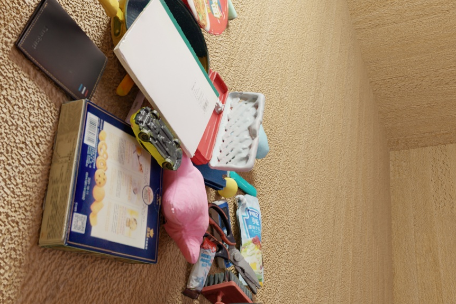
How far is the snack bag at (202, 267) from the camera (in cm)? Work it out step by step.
Opposite edges: (213, 238), (189, 297)
Physical size across the view ≈ 10.8 cm
Size in the image = sqrt((213 - 189)^2 + (297 - 238)^2) = 64 px
Focal length ≈ 490 px
Depth = focal length * physical size / size in the image = 490 * 10.8 / 64 = 82.7 cm
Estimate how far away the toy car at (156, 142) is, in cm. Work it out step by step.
Opposite edges: (136, 111), (178, 168)
Physical size across the view ≈ 9.9 cm
Size in the image = sqrt((178 - 136)^2 + (168 - 111)^2) = 71 px
Depth = focal length * physical size / size in the image = 490 * 9.9 / 71 = 68.3 cm
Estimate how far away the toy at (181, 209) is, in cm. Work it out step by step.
Opposite edges: (184, 153), (192, 263)
Physical size across the view ≈ 17.2 cm
Size in the image = sqrt((192 - 184)^2 + (263 - 153)^2) = 110 px
Depth = focal length * physical size / size in the image = 490 * 17.2 / 110 = 76.6 cm
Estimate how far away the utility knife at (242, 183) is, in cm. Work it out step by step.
Opposite edges: (228, 173), (256, 195)
Physical size across the view ≈ 7.8 cm
Size in the image = sqrt((256 - 228)^2 + (195 - 173)^2) = 36 px
Depth = focal length * physical size / size in the image = 490 * 7.8 / 36 = 106.2 cm
